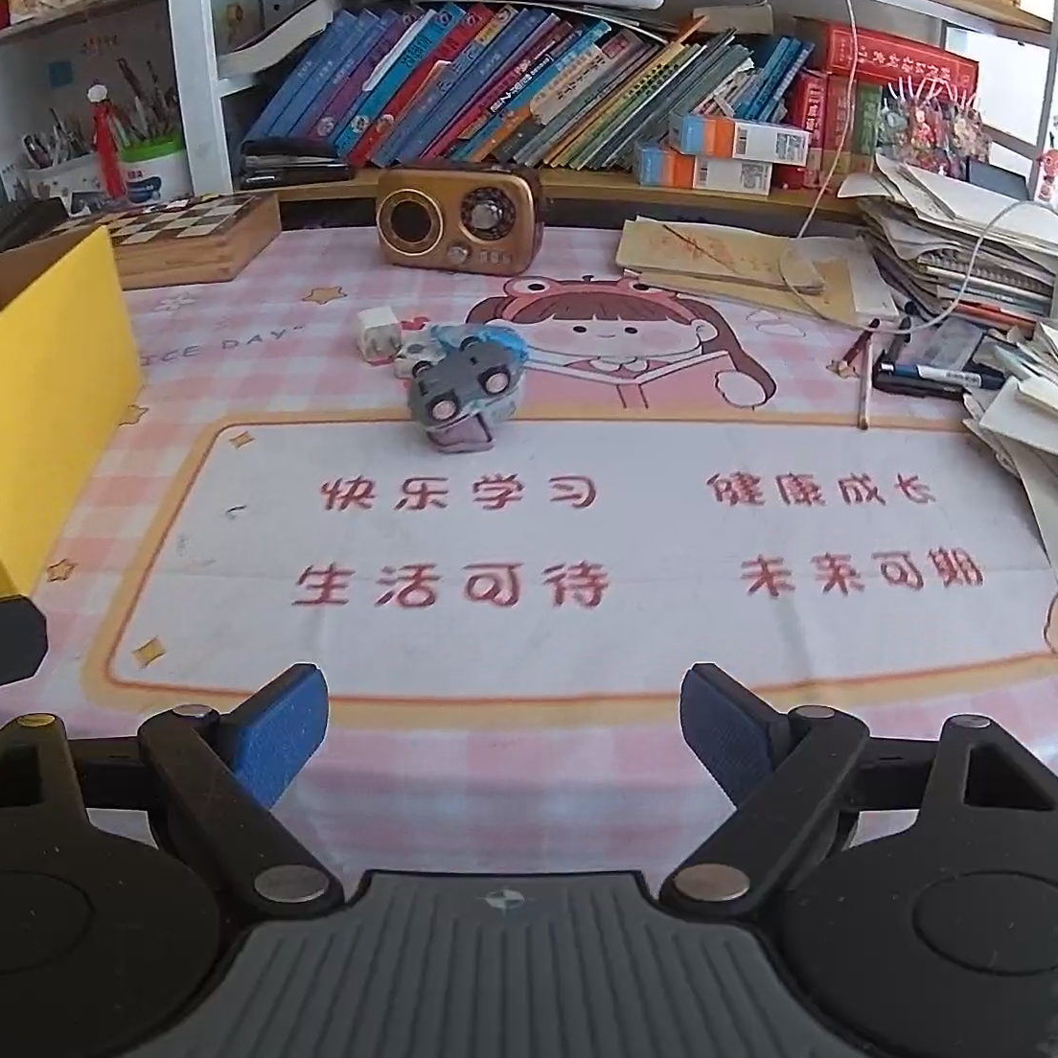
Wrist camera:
> Can I get the width of the toy car at (460,398) in inches? A rough figure will do. Tell me briefly.
roughly 2 in
> Quick one: depth of the small white toy at (380,333) in inches? A rough figure will do. Tell me briefly.
Roughly 18 in from the viewpoint.
